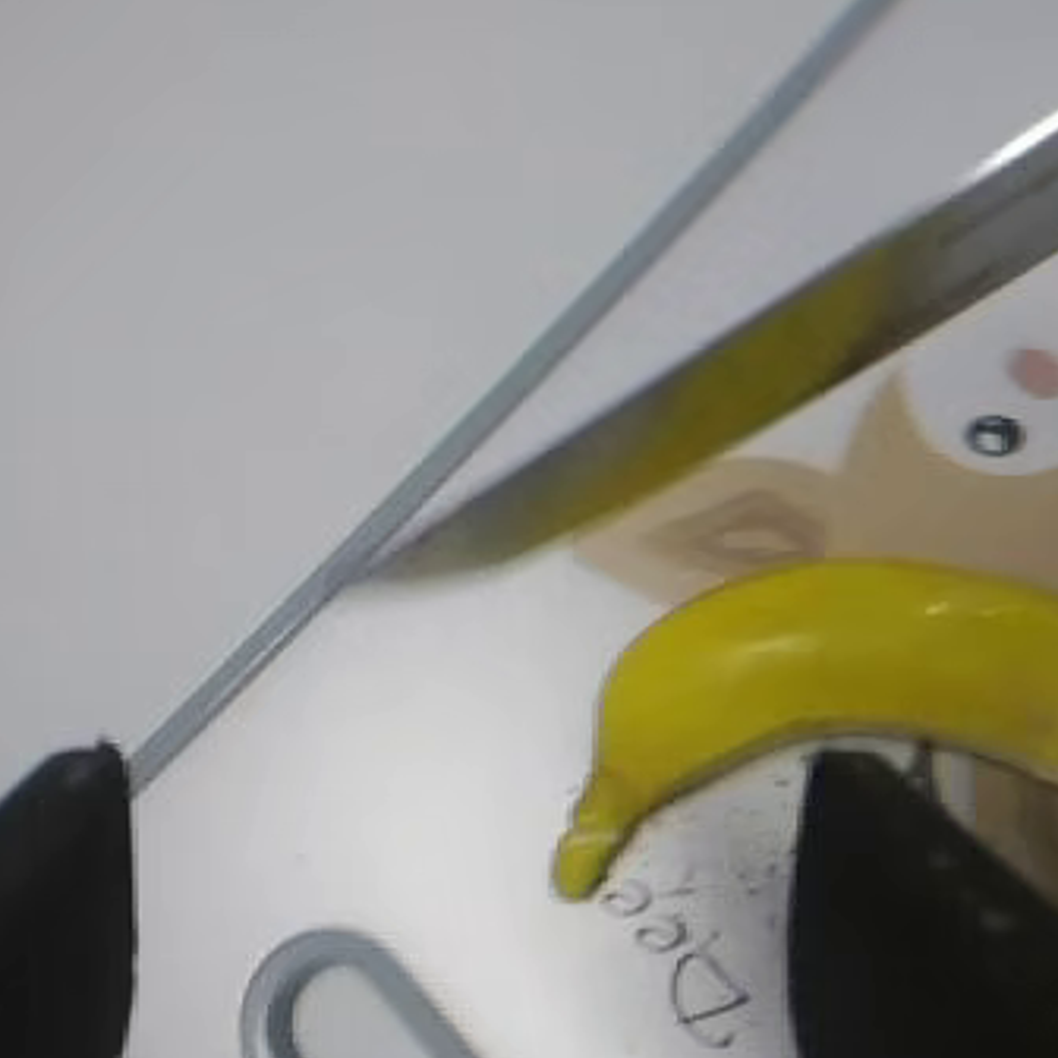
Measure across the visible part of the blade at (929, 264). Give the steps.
Actual span ≈ 2.4 cm
Edge pixels: (903, 224), (960, 311)
Span in the image = √((960 − 903)² + (311 − 224)²) = 104 px
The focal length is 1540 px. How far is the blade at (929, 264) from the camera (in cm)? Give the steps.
Depth = focal length × actual span / span in the image = 1540 × 2.4 / 104 = 35.5 cm
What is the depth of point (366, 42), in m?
0.41
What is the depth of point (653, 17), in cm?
38.8
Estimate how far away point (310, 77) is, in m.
0.41
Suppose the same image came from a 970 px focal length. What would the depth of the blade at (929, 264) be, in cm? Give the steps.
Depth = focal length × actual span / span in the image = 970 × 2.4 / 104 = 22.4 cm
